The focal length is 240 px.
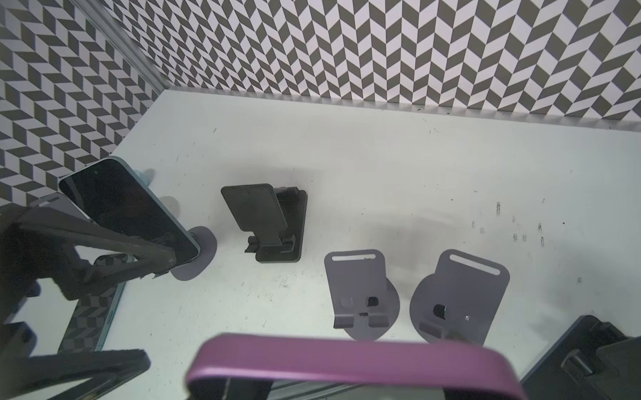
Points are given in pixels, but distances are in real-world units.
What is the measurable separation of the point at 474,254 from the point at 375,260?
174 mm

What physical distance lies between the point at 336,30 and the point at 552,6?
0.28m

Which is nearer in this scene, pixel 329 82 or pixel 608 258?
pixel 608 258

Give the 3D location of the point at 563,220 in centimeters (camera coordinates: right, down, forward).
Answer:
(31.7, 2.4, 28.1)

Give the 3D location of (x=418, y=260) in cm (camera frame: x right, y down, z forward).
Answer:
(13.3, 7.7, 30.6)

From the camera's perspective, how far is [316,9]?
0.39 m

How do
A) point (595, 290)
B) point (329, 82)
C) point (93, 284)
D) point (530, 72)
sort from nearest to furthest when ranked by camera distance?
point (93, 284) < point (595, 290) < point (530, 72) < point (329, 82)

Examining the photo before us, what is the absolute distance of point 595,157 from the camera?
0.982ft

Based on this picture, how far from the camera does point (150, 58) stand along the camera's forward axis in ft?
2.09

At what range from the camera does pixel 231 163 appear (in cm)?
48.6

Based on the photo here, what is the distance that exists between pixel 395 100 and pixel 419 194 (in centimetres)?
20.1

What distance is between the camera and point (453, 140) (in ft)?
1.22

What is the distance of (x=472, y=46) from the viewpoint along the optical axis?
0.34 m

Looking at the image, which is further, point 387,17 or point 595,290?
point 387,17

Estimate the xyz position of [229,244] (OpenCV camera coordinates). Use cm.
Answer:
(-14.4, 7.1, 39.6)

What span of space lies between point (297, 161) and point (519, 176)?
350 millimetres

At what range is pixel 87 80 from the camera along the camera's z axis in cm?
58.5

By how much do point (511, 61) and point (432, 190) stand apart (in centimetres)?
20.6

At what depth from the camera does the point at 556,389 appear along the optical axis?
0.20m

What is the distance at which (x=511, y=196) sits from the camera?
12.31 inches

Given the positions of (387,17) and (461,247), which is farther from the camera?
(387,17)

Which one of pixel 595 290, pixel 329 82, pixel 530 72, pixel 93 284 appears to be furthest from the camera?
pixel 329 82

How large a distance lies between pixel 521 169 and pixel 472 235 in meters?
0.12
